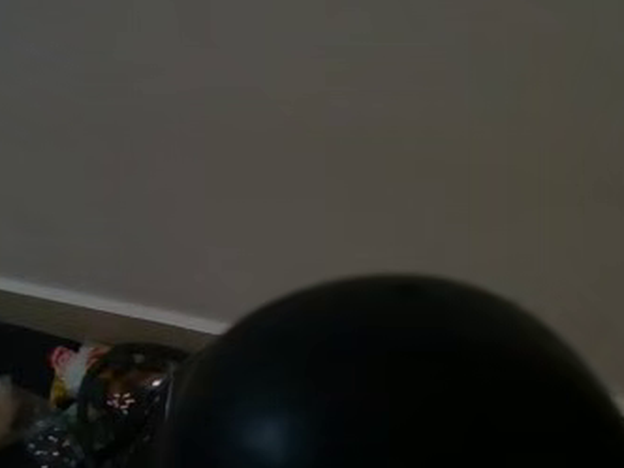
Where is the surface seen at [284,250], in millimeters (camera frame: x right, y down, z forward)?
(-21, 12, 537)

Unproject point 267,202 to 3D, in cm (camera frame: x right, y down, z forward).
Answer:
(-3.1, -2.1, 50.6)

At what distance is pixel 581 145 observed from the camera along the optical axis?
0.410 meters

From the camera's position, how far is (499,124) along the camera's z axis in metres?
0.413

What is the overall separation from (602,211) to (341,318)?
1.254 ft

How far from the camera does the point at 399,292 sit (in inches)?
3.76

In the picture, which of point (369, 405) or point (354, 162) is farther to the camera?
point (354, 162)

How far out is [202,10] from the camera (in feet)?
1.331

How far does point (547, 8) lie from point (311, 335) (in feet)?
1.028

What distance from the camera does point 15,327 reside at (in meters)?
0.735

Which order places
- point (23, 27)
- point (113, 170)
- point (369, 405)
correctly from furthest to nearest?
point (113, 170) > point (23, 27) > point (369, 405)

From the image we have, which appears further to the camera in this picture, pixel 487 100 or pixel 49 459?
pixel 49 459

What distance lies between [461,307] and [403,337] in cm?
1.2

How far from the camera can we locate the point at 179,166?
0.503 metres

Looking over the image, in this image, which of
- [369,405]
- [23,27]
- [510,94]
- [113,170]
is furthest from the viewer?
[113,170]

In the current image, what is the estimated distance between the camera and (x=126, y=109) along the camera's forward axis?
478mm

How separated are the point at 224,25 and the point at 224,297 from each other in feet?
0.845

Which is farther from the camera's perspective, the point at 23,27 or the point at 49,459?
the point at 49,459

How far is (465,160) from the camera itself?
1.433 feet

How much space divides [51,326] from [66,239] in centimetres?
14.1

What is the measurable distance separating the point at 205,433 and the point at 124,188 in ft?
1.562

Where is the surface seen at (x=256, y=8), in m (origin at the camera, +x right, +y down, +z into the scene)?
(-0.030, -0.118, 0.396)

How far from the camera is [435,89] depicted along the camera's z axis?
0.406 m
